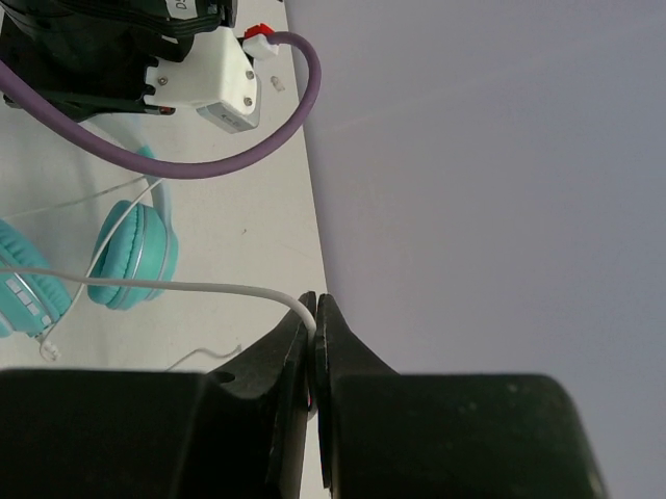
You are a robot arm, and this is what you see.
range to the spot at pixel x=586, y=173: 486 mm.
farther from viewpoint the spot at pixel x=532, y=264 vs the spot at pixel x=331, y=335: The spot at pixel x=532, y=264.
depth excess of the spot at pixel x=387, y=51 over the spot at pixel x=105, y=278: 316 mm.
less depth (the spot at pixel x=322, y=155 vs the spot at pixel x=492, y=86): The spot at pixel x=492, y=86.
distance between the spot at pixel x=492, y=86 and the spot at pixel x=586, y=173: 164 mm.
